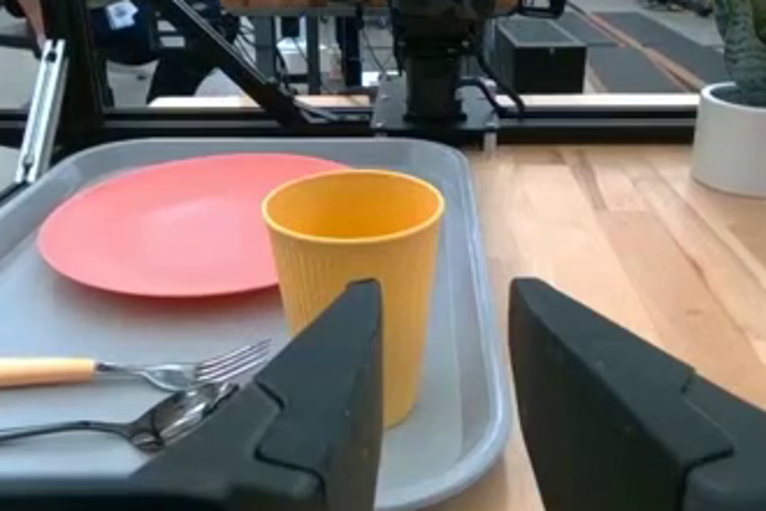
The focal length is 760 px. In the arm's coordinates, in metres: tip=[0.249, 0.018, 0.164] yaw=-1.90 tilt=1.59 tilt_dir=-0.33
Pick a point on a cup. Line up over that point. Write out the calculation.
Cup: pixel (353, 219)
Spot straight below the gripper: below the picture
Error right in the picture ≈ -0.030 m
Error up in the picture ≈ 0.249 m
Picture right, in the arm's axes = (cos(yaw), sin(yaw)) = (cos(-1.90), sin(-1.90)) = (-0.323, -0.946)
Picture up, in the arm's axes = (-sin(yaw), cos(yaw)) = (0.946, -0.323)
Move = error right × picture right + error up × picture up = -0.030 × (-0.323, -0.946) + 0.249 × (0.946, -0.323) = (0.245, -0.052) m
New position = tip + move = (0.249, 0.018) + (0.245, -0.052) = (0.494, -0.034) m
Length of the move = √(0.245² + (-0.052)²) = 0.250 m
Lined up before moving (within 0.02 m)? 0.250 ≥ 0.02, so no
